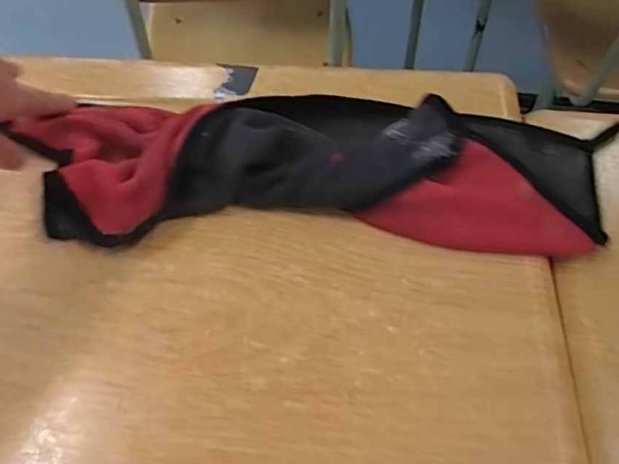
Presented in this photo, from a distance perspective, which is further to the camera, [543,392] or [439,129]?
[439,129]

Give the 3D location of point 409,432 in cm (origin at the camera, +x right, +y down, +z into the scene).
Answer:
(4.5, 9.0, 26.2)

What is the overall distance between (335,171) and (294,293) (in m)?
0.071

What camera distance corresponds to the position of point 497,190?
330 millimetres

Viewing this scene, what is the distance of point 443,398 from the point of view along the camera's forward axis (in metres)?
0.269

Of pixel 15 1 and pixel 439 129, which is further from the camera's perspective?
pixel 15 1

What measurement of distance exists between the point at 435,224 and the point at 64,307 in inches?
7.98

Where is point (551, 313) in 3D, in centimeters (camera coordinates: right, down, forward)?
(12.8, 4.3, 30.7)

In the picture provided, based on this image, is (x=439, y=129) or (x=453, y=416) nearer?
(x=453, y=416)

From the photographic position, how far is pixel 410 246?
1.048 feet

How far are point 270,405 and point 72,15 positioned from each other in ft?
6.800

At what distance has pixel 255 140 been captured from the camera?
329 mm

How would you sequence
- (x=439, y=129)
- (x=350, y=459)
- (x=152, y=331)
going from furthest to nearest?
(x=439, y=129) → (x=152, y=331) → (x=350, y=459)

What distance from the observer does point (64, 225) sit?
0.323 m

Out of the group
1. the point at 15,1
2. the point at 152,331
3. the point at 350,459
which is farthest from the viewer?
the point at 15,1

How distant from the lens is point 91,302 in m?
0.301

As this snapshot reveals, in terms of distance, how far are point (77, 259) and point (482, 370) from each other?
0.723 ft

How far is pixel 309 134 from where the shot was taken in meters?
0.331

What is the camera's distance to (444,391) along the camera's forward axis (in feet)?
0.890

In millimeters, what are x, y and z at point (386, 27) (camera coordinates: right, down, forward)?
(242, -644, 1824)

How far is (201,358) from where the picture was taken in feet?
0.929

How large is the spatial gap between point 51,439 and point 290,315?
0.125 meters

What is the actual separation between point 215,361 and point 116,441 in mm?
57
